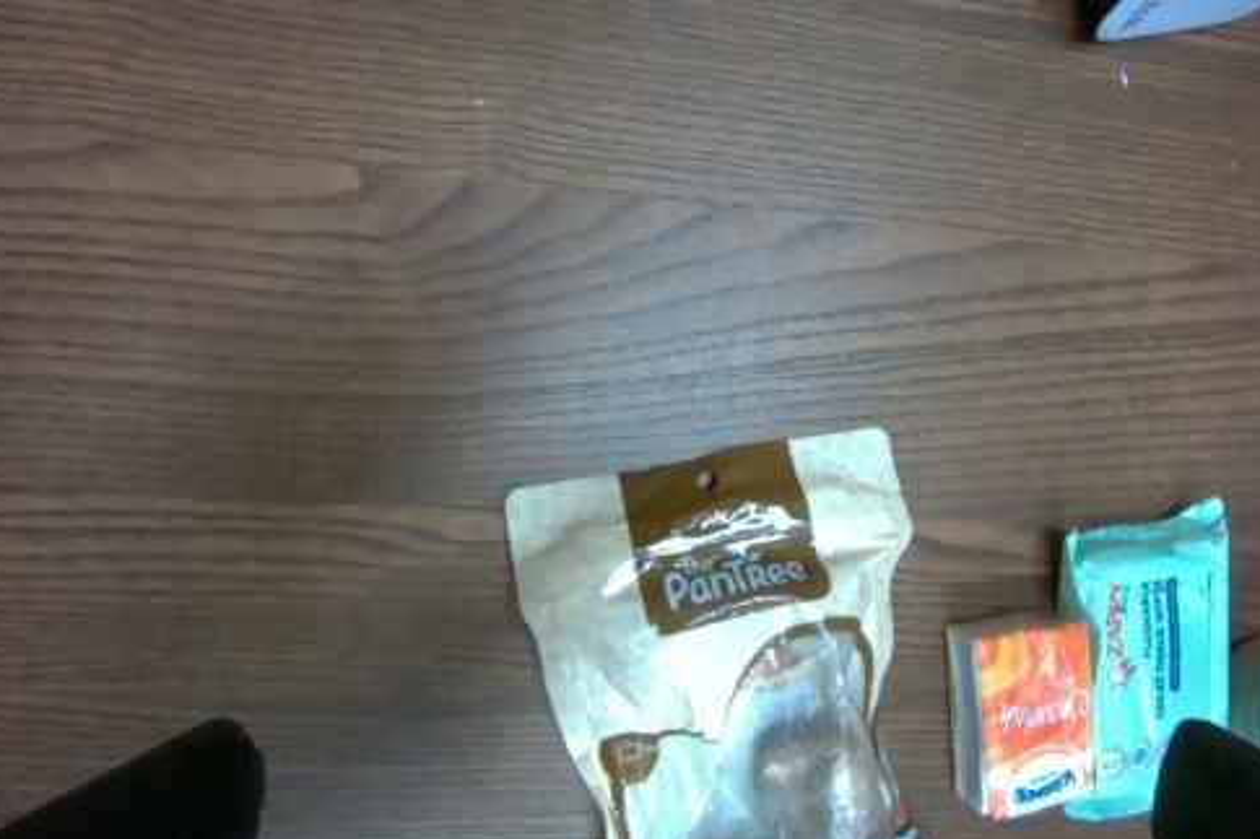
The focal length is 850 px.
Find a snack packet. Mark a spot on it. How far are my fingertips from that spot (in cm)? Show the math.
Where the fingertips would meet: at (685, 768), depth ≈ 9.5 cm
Snack packet: at (705, 567), depth ≈ 31.0 cm
Forward = object depth − fingertip depth = 31.0 − 9.5 = 21.5 cm
Right of the fingertips ≈ 0.5 cm
Down from the fingertips ≈ 0.2 cm
Distance = √(forward² + right² + down²) = √(21.5² + 0.5² + 0.2²) = 21.5 cm
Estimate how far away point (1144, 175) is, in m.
0.365
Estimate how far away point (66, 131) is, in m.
0.283
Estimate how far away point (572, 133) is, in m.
0.316
